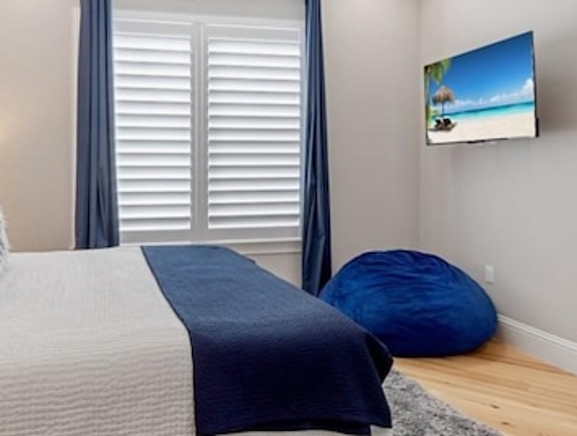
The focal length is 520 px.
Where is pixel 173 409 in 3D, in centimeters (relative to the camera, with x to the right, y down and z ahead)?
(-34, 55, 153)

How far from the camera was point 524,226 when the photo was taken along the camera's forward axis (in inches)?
143

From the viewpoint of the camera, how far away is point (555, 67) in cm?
332

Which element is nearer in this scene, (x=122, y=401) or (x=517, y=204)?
(x=122, y=401)

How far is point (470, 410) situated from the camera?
9.35 ft

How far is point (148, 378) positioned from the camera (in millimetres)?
1500

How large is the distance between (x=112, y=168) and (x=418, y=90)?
2.64 meters

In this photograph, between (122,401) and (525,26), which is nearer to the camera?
(122,401)

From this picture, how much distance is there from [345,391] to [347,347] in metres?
0.13

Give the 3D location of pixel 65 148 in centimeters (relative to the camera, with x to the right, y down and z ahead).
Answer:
(-160, -49, 349)

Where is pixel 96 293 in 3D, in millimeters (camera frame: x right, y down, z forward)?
(-763, 299, 2003)

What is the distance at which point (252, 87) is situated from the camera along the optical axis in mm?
3974

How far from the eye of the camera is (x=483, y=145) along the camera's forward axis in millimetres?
3920

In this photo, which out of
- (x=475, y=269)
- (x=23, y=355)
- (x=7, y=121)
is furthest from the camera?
(x=475, y=269)

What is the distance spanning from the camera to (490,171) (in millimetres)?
3874

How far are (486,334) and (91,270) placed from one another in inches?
100

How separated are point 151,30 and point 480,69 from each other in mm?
2259

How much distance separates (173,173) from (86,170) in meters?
0.65

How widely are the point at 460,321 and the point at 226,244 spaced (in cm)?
166

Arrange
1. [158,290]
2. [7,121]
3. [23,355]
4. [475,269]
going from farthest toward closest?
[475,269]
[7,121]
[158,290]
[23,355]

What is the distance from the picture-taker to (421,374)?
3260 mm

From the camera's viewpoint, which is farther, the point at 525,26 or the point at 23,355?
the point at 525,26

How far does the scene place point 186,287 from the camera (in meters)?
2.13
